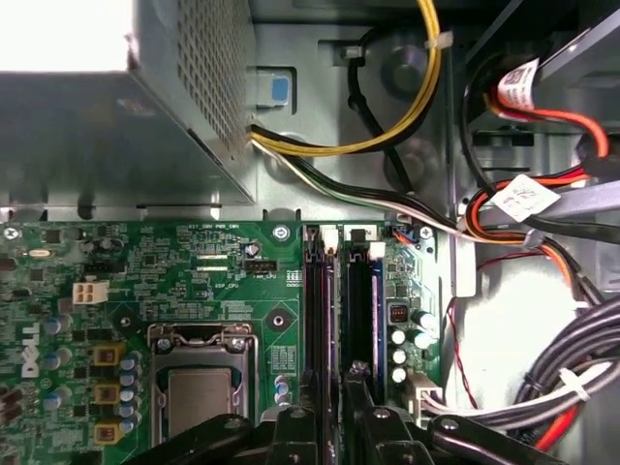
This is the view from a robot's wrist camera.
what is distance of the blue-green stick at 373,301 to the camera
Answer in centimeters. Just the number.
17.2
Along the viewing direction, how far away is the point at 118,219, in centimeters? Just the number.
19.4
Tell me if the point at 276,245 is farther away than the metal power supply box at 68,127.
yes
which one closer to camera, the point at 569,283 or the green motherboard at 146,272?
point at 569,283
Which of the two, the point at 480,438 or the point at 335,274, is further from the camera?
point at 335,274
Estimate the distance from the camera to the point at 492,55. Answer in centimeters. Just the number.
13.9
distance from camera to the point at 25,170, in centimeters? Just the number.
11.3
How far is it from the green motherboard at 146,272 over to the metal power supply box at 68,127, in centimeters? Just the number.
12.7
